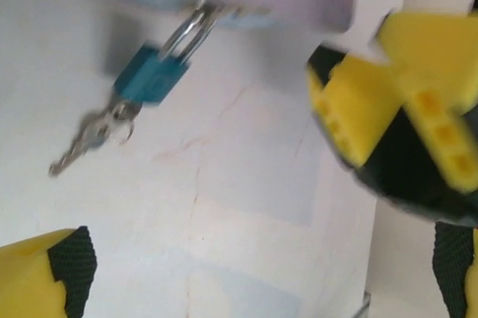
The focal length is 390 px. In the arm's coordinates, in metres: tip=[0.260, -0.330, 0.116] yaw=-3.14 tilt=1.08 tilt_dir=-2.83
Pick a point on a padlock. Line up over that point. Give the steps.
Padlock: pixel (149, 75)
Going straight down, the gripper lands at: (27, 177)
Offset right in the picture ≈ 0.041 m
Offset up in the picture ≈ 0.035 m
Picture right, in the arm's axes = (cos(yaw), sin(yaw)) = (cos(-3.14), sin(-3.14)) = (-1.000, -0.002)
Picture up, in the arm's axes = (-sin(yaw), cos(yaw)) = (0.002, -1.000)
Move = offset right × picture right + offset up × picture up = 0.041 × (-1.000, -0.002) + 0.035 × (0.002, -1.000) = (-0.041, -0.035) m
Target = tip + move = (0.260, -0.330) + (-0.041, -0.035) = (0.219, -0.365) m
Length of the move = √((-0.041)² + (-0.035)²) = 0.054 m
Lined up to begin with (within 0.02 m)? 0.054 ≥ 0.02, so no
